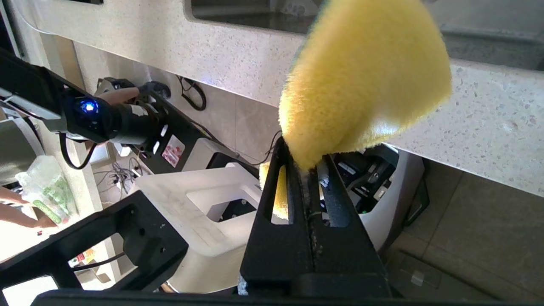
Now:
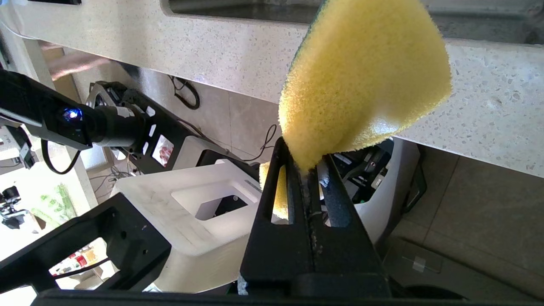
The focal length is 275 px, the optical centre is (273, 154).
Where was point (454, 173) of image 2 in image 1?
[457, 189]
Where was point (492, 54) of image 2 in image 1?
[511, 79]
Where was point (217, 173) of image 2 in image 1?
[228, 176]
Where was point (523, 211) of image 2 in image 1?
[524, 230]
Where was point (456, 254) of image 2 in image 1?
[455, 270]
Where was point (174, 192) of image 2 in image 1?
[189, 193]
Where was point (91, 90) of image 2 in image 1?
[98, 86]
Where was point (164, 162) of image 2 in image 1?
[174, 162]
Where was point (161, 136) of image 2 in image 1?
[173, 136]
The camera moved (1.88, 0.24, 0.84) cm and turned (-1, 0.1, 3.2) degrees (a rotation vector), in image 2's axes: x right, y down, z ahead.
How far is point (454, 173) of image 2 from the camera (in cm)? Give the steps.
In image 1: (457, 189)
Lens distortion: small
Without the rotation = (457, 189) rotated by (1, -0.1, -3.2) degrees = (458, 174)
Disparity in x = 458 − 454 = 4 px, too small to triangulate
Depth ≈ 111.1 cm
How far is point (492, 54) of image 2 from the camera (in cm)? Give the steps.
In image 1: (511, 79)
Lens distortion: small
Without the rotation = (511, 79) rotated by (1, -0.1, -3.2) degrees = (507, 61)
Disparity in x = 507 − 492 = 15 px
Pixels from centre = 507 − 273 = 234 px
Depth = (focal length × move right − pixels from centre × move ahead) ÷ disparity = (275 × 1.88 − 234 × 0.84) ÷ 15 = (517 − 196.56) ÷ 15 = 320.44 ÷ 15 = 21.4 cm
